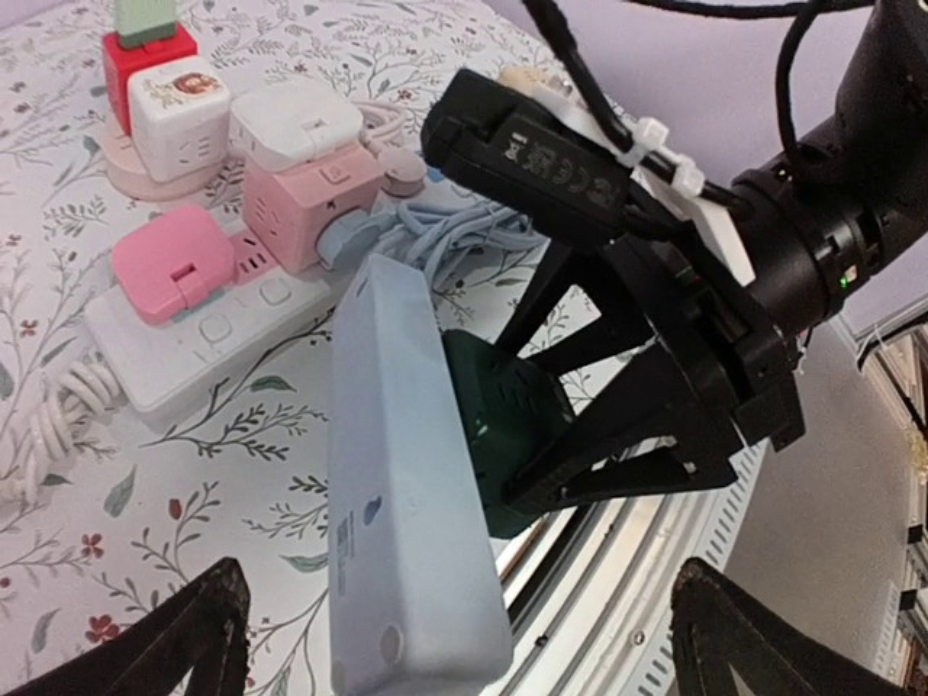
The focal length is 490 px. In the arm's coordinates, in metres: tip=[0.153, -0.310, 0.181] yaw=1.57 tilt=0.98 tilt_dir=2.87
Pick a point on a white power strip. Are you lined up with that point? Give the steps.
White power strip: at (416, 609)
Spot straight below the gripper: (454, 596)
Error right in the picture ≈ -0.008 m
Error up in the picture ≈ -0.003 m
Picture right, in the arm's axes = (cos(yaw), sin(yaw)) = (cos(1.57), sin(1.57)) = (0.001, 1.000)
Picture up, in the arm's axes = (-sin(yaw), cos(yaw)) = (-1.000, 0.001)
Move = error right × picture right + error up × picture up = -0.008 × (0.001, 1.000) + (-0.003) × (-1.000, 0.001) = (0.003, -0.008) m
Target = tip + move = (0.153, -0.310) + (0.003, -0.008) = (0.156, -0.318) m
Length of the move = √(0.003² + (-0.008)²) = 0.009 m
Lined up (within 0.02 m)? 0.009 < 0.02, so yes
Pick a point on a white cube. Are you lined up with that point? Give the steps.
White cube: at (179, 97)
Spot straight below the gripper: (454, 596)
Error right in the picture ≈ -0.143 m
Error up in the picture ≈ 0.240 m
Picture right, in the arm's axes = (cos(yaw), sin(yaw)) = (cos(1.57), sin(1.57)) = (0.001, 1.000)
Picture up, in the arm's axes = (-sin(yaw), cos(yaw)) = (-1.000, 0.001)
Move = error right × picture right + error up × picture up = -0.143 × (0.001, 1.000) + 0.240 × (-1.000, 0.001) = (-0.240, -0.143) m
Target = tip + move = (0.153, -0.310) + (-0.240, -0.143) = (-0.087, -0.453) m
Length of the move = √((-0.240)² + (-0.143)²) = 0.279 m
Lined up (within 0.02 m)? 0.279 ≥ 0.02, so no
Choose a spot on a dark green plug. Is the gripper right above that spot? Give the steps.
Dark green plug: at (514, 406)
Spot straight below the gripper: (454, 596)
Error right in the picture ≈ 0.034 m
Error up in the picture ≈ 0.060 m
Picture right, in the arm's axes = (cos(yaw), sin(yaw)) = (cos(1.57), sin(1.57)) = (0.001, 1.000)
Picture up, in the arm's axes = (-sin(yaw), cos(yaw)) = (-1.000, 0.001)
Move = error right × picture right + error up × picture up = 0.034 × (0.001, 1.000) + 0.060 × (-1.000, 0.001) = (-0.060, 0.034) m
Target = tip + move = (0.153, -0.310) + (-0.060, 0.034) = (0.093, -0.276) m
Length of the move = √((-0.060)² + 0.034²) = 0.069 m
Lined up (within 0.02 m)? 0.069 ≥ 0.02, so no
